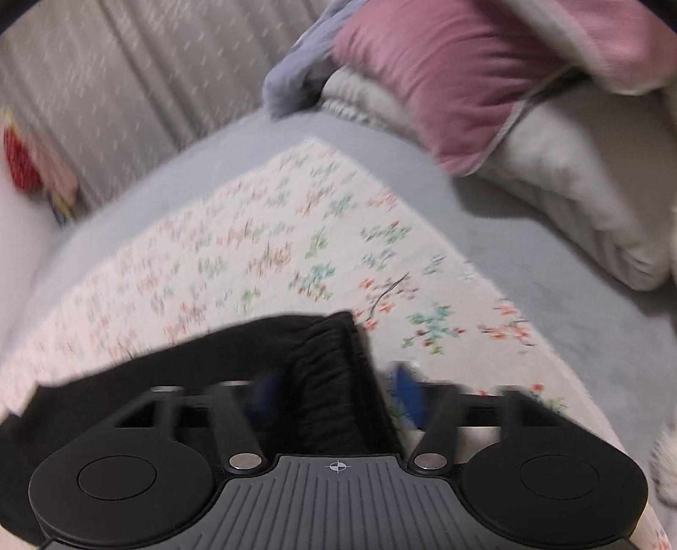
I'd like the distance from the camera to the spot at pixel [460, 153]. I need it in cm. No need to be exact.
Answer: I'd estimate 22 cm.
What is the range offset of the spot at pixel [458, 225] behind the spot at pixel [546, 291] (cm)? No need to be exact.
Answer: Roughly 7 cm farther from the camera.
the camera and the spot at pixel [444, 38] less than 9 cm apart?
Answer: no
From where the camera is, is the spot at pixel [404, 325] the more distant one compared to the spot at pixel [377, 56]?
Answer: no
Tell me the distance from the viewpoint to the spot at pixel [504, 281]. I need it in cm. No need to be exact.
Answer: I'd estimate 20 cm.
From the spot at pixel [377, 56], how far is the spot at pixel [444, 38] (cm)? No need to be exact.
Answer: Estimated: 12 cm.
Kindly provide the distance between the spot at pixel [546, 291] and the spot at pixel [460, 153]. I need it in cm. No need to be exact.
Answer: Somewhere around 12 cm.
